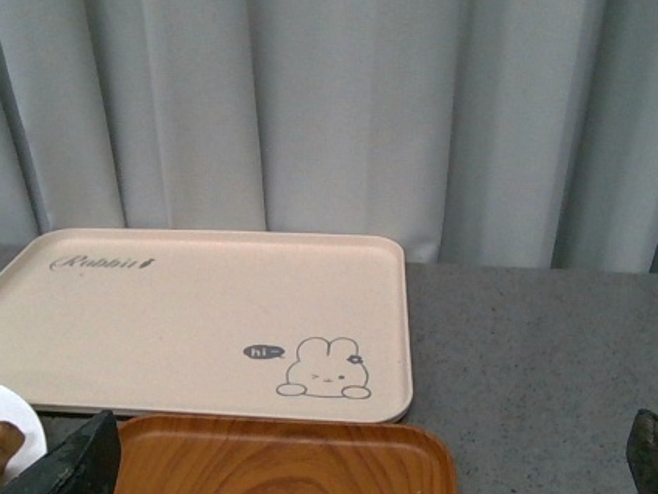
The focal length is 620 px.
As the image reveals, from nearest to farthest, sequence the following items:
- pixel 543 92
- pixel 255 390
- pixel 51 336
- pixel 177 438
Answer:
pixel 177 438, pixel 255 390, pixel 51 336, pixel 543 92

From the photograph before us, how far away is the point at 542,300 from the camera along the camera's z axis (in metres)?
0.56

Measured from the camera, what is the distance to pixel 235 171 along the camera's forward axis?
0.60 m

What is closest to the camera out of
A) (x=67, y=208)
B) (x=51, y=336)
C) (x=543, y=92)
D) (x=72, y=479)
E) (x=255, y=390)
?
(x=72, y=479)

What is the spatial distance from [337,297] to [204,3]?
0.894ft

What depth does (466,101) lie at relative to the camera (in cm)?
57.8

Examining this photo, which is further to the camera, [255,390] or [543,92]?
[543,92]

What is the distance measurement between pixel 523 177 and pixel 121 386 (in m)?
0.41

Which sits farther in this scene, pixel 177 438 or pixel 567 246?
pixel 567 246

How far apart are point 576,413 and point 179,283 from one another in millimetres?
354

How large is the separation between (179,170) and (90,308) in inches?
6.17

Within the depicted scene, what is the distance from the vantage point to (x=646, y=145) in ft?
1.87

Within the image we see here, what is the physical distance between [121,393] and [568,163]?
450 millimetres

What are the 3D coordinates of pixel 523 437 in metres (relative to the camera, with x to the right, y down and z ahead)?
(0.131, 0.128, 0.411)

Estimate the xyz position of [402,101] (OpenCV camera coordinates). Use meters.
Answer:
(0.065, -0.128, 0.558)

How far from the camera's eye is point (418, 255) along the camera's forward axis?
632mm

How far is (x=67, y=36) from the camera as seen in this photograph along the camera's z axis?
54.6 cm

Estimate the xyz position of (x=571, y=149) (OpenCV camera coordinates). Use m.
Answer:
(0.226, -0.090, 0.587)

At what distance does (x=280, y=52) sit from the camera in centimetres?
55.1

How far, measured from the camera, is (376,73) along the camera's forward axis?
1.798 ft

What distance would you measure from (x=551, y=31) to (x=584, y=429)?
0.32 meters

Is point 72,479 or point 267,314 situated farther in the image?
point 267,314

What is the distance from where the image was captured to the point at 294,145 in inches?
23.39
